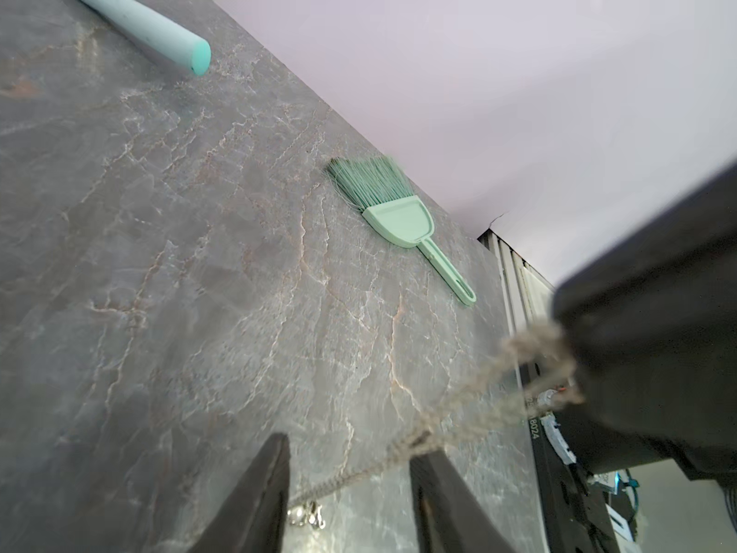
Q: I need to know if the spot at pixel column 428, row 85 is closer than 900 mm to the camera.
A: Yes
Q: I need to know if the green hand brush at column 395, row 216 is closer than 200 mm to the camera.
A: No
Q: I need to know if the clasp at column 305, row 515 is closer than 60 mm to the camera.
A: No
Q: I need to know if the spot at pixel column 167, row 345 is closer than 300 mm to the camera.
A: Yes
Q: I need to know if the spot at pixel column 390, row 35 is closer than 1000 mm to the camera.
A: Yes
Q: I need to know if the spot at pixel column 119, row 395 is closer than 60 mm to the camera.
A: No
